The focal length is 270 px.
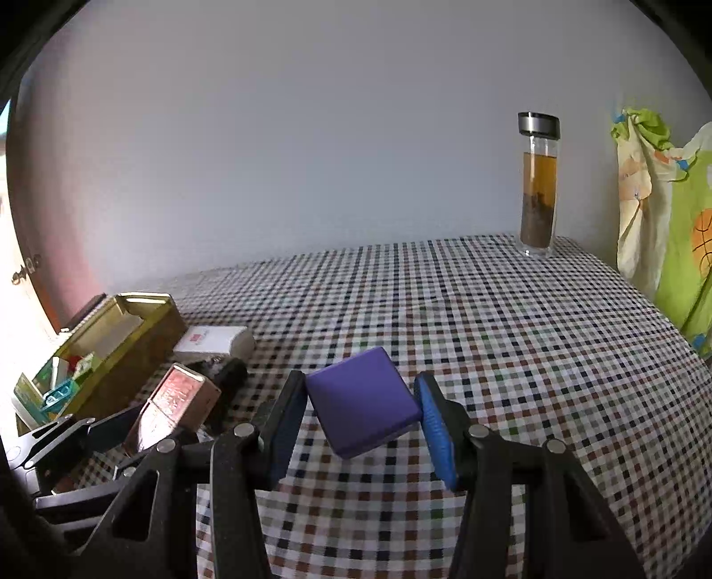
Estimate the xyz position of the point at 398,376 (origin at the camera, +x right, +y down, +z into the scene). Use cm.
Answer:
(1.6, 2.9, 10.8)

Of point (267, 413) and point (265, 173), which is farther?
point (265, 173)

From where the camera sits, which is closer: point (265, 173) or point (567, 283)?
point (567, 283)

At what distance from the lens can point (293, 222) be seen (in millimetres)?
426

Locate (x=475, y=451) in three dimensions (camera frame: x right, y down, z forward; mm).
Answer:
(33, 42, 65)

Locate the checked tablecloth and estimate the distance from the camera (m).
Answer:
[511, 356], 0.197 m

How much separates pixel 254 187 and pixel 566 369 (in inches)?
18.64

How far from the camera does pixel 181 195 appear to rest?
394 millimetres

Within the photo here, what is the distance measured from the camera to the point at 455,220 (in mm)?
411

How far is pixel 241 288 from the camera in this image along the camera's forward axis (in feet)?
1.211

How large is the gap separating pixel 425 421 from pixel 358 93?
0.414 metres

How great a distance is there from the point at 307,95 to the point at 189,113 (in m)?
0.214

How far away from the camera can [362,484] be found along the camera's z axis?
13.2 centimetres

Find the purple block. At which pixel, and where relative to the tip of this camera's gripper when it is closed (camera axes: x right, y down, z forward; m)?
[363, 401], offset (0.000, 0.001, -0.027)

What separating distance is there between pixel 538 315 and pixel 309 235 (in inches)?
14.05

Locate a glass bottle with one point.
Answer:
(539,182)

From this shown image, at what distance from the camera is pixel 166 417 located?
0.371 ft

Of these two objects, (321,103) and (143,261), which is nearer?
(321,103)

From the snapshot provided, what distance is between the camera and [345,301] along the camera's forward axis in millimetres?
302

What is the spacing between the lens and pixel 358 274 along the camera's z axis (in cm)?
35.4
